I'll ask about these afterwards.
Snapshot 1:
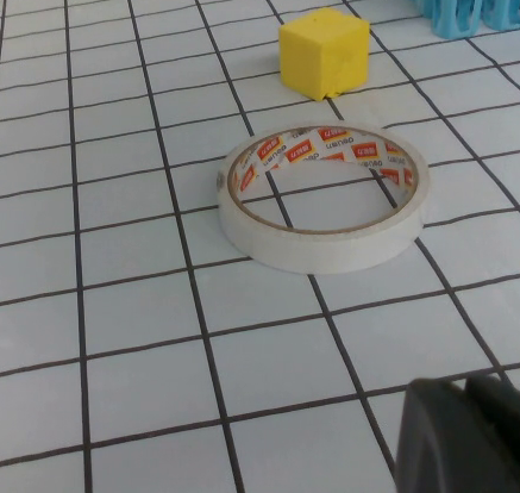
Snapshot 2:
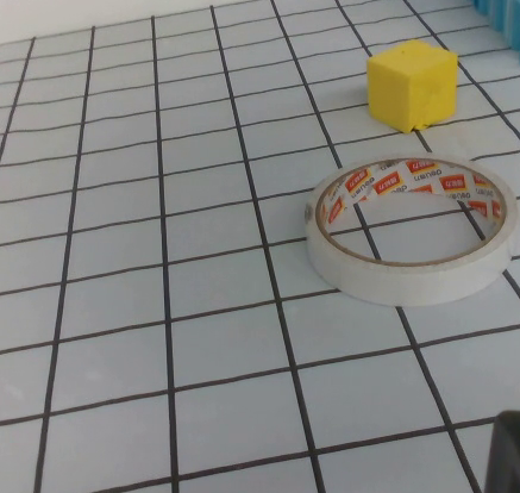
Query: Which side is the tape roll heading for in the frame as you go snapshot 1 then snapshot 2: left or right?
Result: Right.
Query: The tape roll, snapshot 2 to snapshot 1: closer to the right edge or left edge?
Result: Left edge.
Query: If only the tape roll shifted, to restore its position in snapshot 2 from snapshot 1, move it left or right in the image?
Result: Right.
